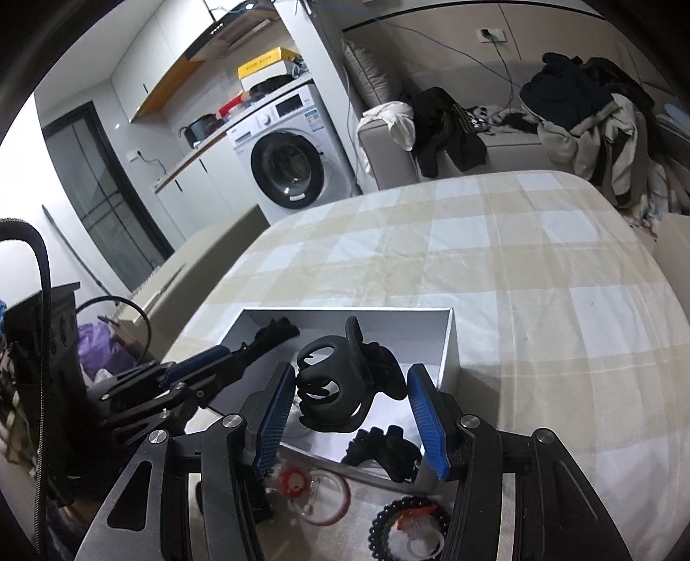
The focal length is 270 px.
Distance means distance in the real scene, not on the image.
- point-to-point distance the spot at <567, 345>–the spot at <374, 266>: 228 mm.
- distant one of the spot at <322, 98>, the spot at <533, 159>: The spot at <322, 98>.
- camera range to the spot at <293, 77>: 1031 mm.
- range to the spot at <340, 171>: 1265 mm.
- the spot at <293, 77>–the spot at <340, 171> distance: 635 mm.
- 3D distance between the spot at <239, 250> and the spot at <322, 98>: 971 mm.
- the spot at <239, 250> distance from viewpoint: 597 mm.
